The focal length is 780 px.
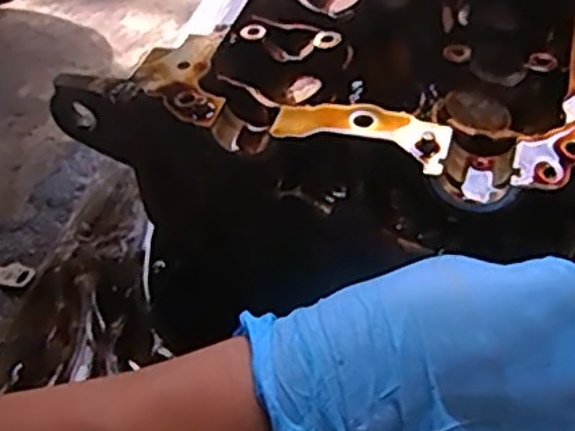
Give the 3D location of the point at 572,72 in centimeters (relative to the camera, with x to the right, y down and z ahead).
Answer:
(12.3, -6.2, 33.8)

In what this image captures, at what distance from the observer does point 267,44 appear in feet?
1.26

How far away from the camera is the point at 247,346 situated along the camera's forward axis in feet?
0.75

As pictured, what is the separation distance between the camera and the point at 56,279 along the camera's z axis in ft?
1.40

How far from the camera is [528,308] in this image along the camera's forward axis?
234mm

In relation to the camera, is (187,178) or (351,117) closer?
(351,117)

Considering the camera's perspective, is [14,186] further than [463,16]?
Yes

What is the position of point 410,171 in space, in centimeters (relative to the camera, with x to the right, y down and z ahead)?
(5.8, -2.1, 36.8)

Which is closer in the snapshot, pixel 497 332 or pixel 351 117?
pixel 497 332

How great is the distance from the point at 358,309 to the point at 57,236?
0.26 metres

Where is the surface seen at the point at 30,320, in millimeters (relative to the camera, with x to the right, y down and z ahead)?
(-136, 56, 413)

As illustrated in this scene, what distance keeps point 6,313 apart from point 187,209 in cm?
12.1

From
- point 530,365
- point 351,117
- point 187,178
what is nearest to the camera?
point 530,365

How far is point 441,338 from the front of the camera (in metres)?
0.23

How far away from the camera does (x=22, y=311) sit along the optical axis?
0.42 meters

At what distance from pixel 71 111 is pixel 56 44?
0.830 feet

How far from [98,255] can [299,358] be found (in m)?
0.24

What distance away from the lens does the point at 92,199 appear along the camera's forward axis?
0.47m

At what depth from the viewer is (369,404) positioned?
8.76 inches

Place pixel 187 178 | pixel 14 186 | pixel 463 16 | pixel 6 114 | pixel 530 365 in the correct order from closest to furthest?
pixel 530 365
pixel 187 178
pixel 463 16
pixel 14 186
pixel 6 114

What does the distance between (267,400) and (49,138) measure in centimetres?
34.6

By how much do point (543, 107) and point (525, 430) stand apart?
0.17 m

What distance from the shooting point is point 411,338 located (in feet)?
0.76
